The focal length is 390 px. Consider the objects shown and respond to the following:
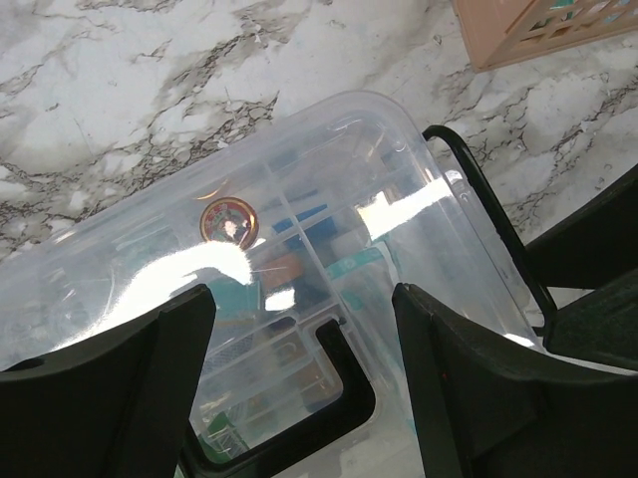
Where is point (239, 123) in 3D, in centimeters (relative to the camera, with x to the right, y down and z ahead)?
(-6.2, -8.9, 28.9)

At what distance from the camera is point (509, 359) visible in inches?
2.97

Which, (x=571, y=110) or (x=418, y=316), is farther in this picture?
(x=571, y=110)

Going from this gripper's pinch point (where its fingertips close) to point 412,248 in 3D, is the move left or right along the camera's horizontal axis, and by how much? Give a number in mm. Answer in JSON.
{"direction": "right", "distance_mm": 46}

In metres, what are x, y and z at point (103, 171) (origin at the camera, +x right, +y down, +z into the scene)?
(-0.160, -0.053, 0.283)

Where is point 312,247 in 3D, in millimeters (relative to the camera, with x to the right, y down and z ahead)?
(-4, 1, 162)

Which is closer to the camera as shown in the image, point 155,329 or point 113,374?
point 113,374

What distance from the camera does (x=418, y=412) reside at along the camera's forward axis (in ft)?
0.39

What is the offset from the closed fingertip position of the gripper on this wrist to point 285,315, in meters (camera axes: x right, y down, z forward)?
(-0.008, 0.010, 0.009)

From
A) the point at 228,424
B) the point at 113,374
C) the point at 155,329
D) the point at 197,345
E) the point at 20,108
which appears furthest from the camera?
the point at 20,108

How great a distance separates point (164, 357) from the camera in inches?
4.03

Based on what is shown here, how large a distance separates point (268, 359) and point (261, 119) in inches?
7.69

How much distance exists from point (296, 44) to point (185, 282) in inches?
8.63

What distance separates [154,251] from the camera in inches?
6.22

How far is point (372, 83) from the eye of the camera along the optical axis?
0.30 meters

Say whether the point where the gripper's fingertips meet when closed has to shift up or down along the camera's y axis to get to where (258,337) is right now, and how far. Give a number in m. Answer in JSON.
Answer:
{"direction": "down", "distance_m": 0.019}

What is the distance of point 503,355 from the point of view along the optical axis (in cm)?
7.9

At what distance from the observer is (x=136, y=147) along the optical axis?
285 millimetres

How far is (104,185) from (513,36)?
30.2cm

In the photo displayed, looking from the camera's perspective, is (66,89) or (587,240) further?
(66,89)

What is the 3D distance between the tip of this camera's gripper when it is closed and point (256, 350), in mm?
31

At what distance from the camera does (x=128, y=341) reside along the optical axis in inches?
3.49

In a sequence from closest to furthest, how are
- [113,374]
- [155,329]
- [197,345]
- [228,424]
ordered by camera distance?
1. [113,374]
2. [155,329]
3. [197,345]
4. [228,424]

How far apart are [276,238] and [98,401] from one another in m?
0.10

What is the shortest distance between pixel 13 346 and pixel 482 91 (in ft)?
1.07

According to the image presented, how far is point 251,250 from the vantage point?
0.526 feet

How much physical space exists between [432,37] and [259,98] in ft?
0.46
